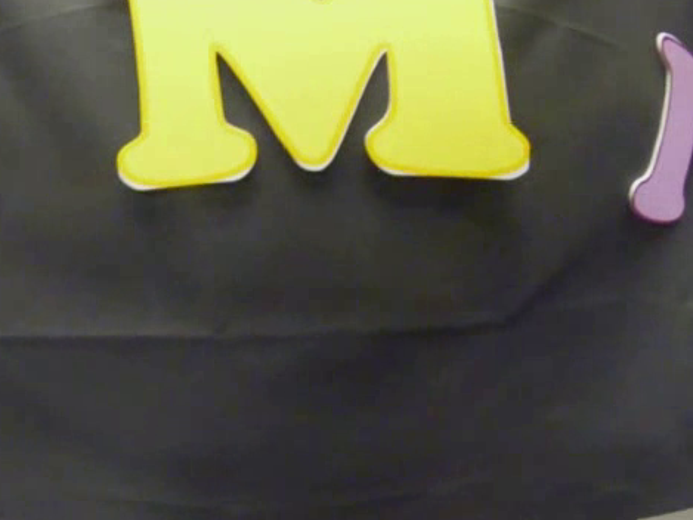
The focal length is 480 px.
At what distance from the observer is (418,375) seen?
1.670 feet

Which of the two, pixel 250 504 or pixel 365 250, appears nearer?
pixel 365 250

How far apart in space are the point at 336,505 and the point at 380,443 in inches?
5.54

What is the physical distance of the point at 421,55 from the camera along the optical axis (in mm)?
374

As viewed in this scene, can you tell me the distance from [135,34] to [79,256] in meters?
0.246

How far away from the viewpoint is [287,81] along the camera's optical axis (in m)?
0.368

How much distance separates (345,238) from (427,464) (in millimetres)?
366

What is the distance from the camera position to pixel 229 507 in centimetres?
54.4

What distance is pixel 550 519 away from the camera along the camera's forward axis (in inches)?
26.03

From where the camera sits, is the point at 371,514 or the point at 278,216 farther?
the point at 371,514

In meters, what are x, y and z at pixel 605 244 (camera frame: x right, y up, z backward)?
(0.303, 0.038, -0.492)

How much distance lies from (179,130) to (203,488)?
0.492m

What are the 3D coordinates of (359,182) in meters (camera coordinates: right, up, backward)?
(0.014, 0.079, -0.416)

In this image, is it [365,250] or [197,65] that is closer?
[197,65]

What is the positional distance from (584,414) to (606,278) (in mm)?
236

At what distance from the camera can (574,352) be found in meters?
0.546

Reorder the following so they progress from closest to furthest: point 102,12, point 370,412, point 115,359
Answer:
point 102,12 < point 115,359 < point 370,412

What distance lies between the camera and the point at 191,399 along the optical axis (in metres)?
0.472

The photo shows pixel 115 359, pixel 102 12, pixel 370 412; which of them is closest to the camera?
pixel 102 12

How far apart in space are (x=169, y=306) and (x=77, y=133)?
0.209 m

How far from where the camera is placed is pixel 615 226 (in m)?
0.485

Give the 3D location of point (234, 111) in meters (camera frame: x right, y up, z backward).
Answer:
(-0.085, 0.146, -0.375)

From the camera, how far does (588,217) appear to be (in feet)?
1.554
